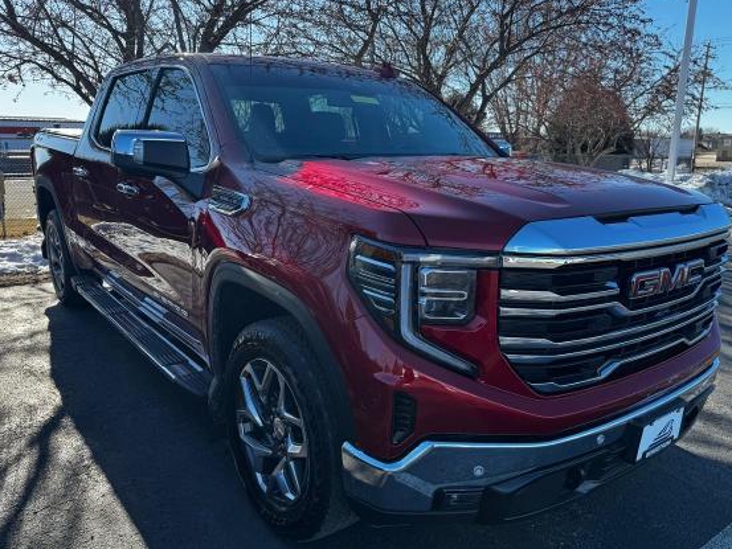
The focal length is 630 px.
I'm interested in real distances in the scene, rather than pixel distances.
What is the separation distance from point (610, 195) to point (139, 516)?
2.41 m

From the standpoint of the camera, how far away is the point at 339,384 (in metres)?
2.12

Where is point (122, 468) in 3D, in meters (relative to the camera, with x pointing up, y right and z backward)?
(-0.99, -1.24, -3.21)

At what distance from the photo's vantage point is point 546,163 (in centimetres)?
329

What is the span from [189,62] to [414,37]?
6.03 metres

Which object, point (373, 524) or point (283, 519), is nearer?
point (373, 524)

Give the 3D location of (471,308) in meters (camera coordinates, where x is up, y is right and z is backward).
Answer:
(-0.11, 0.33, -1.95)

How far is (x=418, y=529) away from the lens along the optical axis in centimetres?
274

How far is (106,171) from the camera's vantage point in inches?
164

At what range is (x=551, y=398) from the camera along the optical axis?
79.7 inches

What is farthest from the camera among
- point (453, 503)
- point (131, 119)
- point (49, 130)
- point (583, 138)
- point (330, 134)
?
point (583, 138)

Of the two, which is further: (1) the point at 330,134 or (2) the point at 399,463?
(1) the point at 330,134

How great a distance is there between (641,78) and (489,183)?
36.6 feet

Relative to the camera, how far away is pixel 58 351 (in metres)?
4.89

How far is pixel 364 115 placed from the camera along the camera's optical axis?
3532 millimetres

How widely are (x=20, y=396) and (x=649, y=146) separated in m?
21.5

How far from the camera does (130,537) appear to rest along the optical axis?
2.66 meters

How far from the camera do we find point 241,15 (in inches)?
304

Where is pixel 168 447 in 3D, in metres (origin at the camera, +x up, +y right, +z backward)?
(-0.94, -1.07, -3.43)

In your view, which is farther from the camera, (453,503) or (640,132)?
(640,132)

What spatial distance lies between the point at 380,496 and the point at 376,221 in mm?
892

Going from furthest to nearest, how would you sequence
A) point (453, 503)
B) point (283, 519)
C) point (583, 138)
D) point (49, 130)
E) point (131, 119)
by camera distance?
point (583, 138) → point (49, 130) → point (131, 119) → point (283, 519) → point (453, 503)

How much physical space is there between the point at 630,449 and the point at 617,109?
11.7 meters
